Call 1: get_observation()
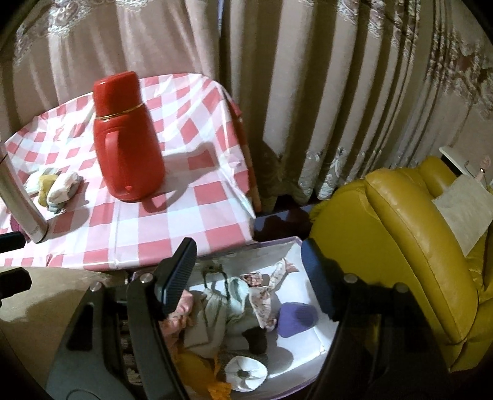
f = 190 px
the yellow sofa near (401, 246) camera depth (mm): 341
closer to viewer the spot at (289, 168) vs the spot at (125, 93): spot at (125, 93)
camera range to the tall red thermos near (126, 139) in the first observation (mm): 238
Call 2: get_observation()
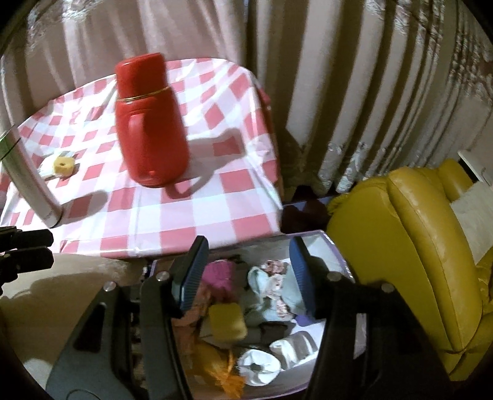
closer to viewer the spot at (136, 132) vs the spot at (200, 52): spot at (136, 132)
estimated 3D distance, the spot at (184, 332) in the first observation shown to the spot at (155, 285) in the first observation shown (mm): 265
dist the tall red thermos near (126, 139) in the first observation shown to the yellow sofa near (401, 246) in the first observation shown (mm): 608
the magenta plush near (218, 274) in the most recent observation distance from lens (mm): 284
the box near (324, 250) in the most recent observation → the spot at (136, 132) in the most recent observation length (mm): 369
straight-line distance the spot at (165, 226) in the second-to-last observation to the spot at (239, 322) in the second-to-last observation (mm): 215
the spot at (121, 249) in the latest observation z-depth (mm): 231
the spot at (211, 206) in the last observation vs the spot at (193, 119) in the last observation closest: spot at (211, 206) in the last observation
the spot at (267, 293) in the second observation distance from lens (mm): 311
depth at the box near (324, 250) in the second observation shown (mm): 321
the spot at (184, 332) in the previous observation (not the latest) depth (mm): 239
